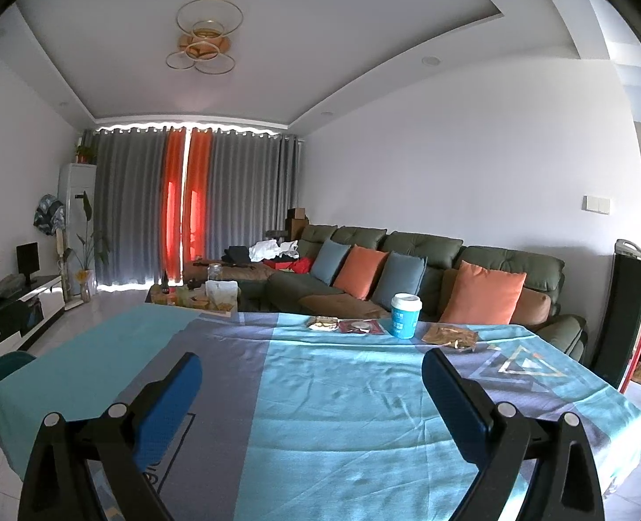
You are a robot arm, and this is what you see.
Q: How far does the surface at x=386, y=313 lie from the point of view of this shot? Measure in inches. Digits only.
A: 64
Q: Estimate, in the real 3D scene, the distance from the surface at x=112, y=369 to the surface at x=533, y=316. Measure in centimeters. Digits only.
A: 163
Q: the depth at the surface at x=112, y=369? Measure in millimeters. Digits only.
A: 274
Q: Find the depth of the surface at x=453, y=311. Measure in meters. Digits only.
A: 1.33
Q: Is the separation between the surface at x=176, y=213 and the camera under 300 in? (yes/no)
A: yes
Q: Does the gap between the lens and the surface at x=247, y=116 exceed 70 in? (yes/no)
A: yes
